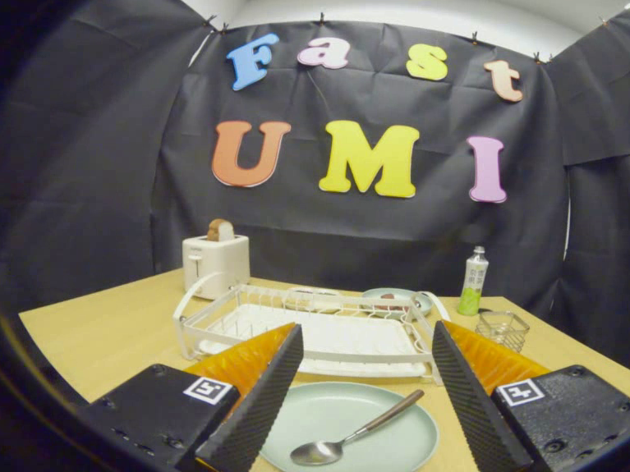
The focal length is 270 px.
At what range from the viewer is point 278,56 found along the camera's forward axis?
0.912 m

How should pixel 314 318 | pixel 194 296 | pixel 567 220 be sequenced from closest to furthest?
pixel 314 318 → pixel 194 296 → pixel 567 220

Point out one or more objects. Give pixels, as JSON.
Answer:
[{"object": "small dish", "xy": [397, 300]}]

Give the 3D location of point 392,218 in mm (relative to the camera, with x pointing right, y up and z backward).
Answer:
(268, 69, -897)

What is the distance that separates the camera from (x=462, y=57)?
80.0cm

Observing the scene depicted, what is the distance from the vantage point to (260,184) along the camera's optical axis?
950 mm

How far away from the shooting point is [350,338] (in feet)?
1.533

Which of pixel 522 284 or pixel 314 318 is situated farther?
pixel 522 284

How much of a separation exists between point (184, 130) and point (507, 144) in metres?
1.354

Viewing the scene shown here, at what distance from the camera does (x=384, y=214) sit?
35.44 inches

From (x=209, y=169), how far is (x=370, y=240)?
69.9 centimetres

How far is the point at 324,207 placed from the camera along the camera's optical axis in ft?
3.045

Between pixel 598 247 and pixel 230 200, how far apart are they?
1.416 metres

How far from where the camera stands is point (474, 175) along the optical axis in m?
0.833

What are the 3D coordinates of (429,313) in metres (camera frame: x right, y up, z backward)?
(0.284, -0.238, -0.612)

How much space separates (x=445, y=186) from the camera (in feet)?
2.816

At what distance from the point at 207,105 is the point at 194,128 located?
0.425ft

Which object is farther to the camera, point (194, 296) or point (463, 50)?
point (463, 50)
